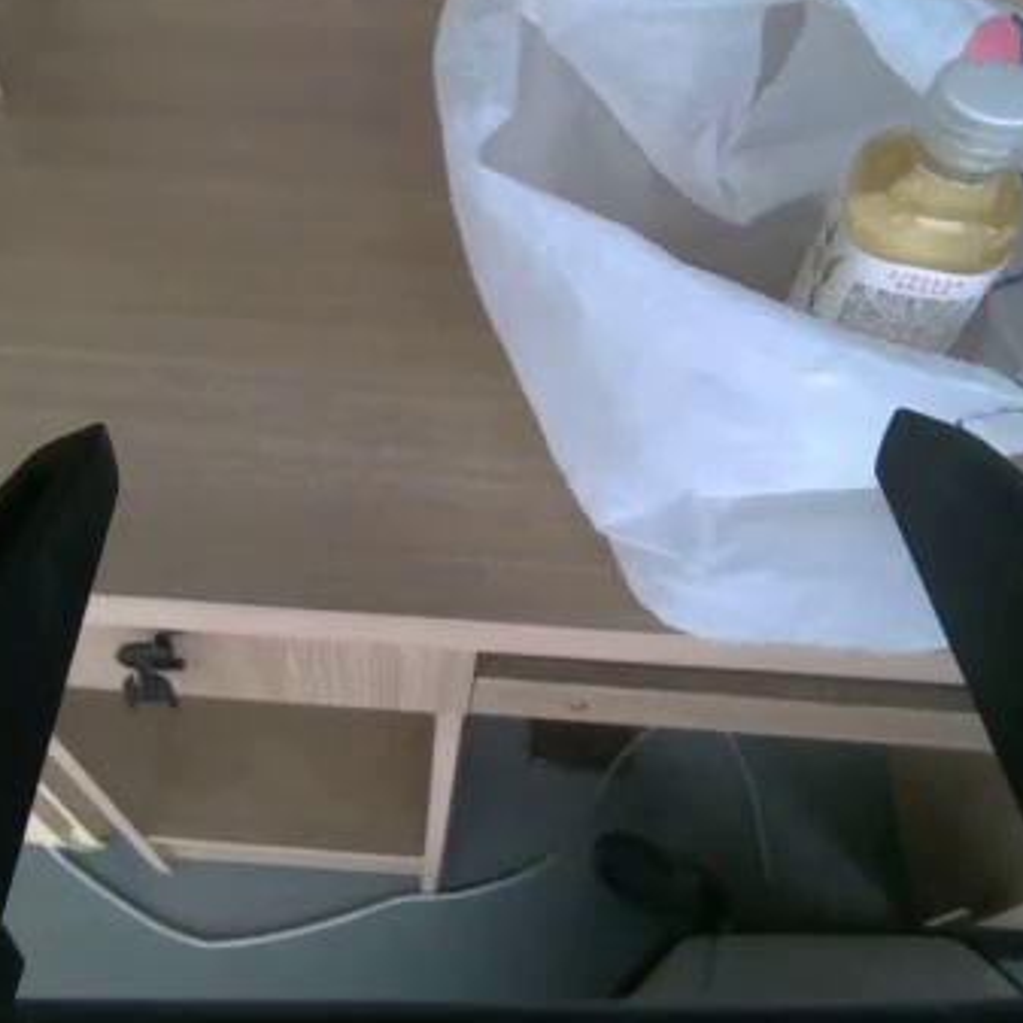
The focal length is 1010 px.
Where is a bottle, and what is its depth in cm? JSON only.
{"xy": [909, 253], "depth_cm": 36.2}
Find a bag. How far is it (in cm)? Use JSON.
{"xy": [675, 68], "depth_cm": 47.4}
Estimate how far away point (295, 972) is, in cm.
98.3
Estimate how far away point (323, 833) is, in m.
0.95
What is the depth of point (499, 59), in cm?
35.8
